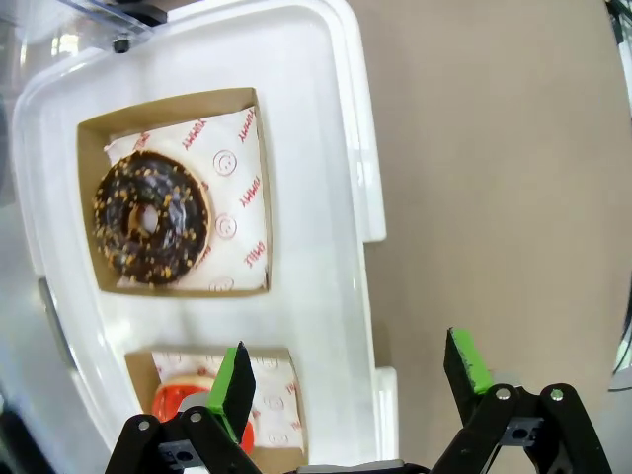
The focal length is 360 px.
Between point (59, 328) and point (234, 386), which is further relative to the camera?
point (59, 328)

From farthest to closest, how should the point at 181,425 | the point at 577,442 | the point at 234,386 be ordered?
the point at 234,386 → the point at 181,425 → the point at 577,442

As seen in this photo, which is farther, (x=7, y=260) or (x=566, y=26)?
(x=7, y=260)

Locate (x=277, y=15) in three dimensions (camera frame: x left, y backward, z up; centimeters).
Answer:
(2.5, -20.4, 15.1)

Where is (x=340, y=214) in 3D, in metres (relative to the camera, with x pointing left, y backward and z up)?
(-0.017, -0.241, 0.018)

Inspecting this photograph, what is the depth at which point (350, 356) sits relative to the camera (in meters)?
0.265

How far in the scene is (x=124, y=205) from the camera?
227 mm

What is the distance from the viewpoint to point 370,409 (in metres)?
0.272

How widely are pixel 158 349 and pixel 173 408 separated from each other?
0.167 ft

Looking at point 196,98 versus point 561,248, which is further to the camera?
point 561,248

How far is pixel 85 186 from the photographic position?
0.230 m

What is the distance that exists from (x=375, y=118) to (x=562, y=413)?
0.208 meters

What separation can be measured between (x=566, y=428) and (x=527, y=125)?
0.225 meters

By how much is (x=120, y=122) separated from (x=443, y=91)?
23.1cm

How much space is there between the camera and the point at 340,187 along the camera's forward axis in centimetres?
23.7

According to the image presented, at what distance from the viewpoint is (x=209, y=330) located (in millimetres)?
269

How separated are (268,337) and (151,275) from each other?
0.325 feet

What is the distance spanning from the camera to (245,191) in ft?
0.793

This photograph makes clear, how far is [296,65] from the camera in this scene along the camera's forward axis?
220mm

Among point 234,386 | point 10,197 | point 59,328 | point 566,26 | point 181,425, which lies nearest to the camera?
point 181,425

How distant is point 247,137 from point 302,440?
254 millimetres

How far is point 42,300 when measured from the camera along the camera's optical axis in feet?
0.881

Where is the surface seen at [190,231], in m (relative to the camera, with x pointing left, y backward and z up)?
(0.083, -0.228, 0.007)
